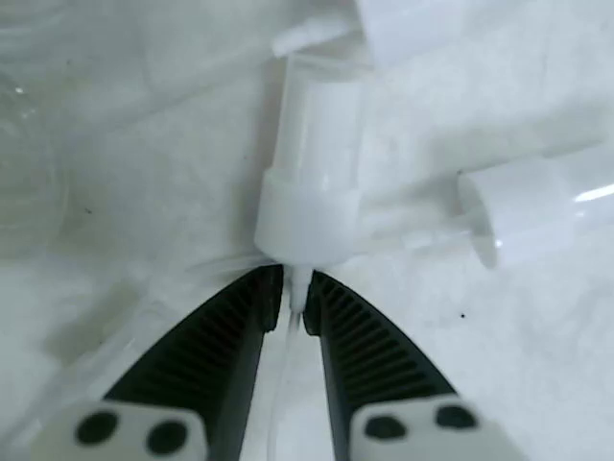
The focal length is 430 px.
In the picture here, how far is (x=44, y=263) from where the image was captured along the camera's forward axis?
121 mm

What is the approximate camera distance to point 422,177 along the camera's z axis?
0.362ft

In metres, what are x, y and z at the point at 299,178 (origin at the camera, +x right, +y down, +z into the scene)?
(-0.004, -0.012, 0.095)

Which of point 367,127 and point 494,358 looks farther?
point 494,358

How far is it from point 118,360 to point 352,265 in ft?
0.25

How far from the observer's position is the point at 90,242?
0.12 metres

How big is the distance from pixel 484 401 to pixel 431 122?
0.295 ft

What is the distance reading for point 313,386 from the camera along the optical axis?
13.6 centimetres

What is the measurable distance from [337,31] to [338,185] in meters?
0.03

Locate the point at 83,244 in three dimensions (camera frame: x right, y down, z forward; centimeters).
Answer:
(-6.3, 0.4, 11.8)

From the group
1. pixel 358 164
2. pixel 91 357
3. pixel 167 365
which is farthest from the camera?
pixel 91 357

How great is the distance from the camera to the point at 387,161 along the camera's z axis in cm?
10.9

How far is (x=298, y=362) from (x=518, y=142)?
3.42 inches

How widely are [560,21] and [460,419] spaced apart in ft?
0.29

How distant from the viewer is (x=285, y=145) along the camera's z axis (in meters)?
0.10

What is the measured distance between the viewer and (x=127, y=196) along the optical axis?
0.11 m

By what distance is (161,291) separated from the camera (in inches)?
4.87

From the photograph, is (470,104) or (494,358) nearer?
(470,104)

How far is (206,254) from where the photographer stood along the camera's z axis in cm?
11.9

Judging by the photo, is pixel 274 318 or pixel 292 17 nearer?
pixel 292 17

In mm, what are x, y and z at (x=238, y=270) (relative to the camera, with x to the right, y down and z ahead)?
(-22, 11, 121)

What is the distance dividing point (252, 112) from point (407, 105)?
0.04 metres

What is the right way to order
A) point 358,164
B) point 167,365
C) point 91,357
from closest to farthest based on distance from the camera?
point 167,365 < point 358,164 < point 91,357
